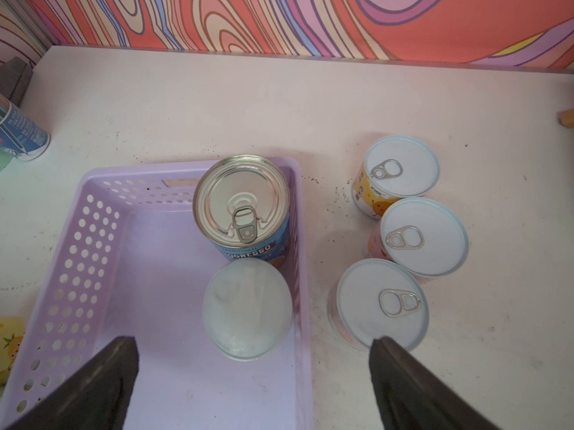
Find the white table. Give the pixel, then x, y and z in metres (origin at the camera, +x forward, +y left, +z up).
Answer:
(483,372), at (0.259, -0.187, -0.142)

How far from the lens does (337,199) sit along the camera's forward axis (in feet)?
1.098

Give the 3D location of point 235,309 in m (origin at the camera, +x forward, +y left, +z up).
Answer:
(0.198, 0.044, -0.074)

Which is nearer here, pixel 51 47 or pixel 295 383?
pixel 295 383

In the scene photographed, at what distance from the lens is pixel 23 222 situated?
32.4 centimetres

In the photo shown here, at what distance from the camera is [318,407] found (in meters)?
0.243

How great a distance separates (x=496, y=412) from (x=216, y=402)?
0.862 feet

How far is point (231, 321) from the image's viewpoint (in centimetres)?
19.5

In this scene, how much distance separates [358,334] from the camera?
0.710 ft

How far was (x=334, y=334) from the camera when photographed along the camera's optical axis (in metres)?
0.270

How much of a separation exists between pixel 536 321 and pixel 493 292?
0.040 metres

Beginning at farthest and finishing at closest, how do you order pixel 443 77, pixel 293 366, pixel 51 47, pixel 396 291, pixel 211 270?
pixel 51 47 > pixel 443 77 > pixel 211 270 > pixel 293 366 > pixel 396 291

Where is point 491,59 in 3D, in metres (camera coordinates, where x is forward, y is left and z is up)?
(0.440, -0.331, 0.237)

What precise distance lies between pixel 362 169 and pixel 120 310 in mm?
333

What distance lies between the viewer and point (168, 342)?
263mm

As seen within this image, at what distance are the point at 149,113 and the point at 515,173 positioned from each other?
0.555 meters

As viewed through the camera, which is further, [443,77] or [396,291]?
[443,77]

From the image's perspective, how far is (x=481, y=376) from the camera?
25.8cm
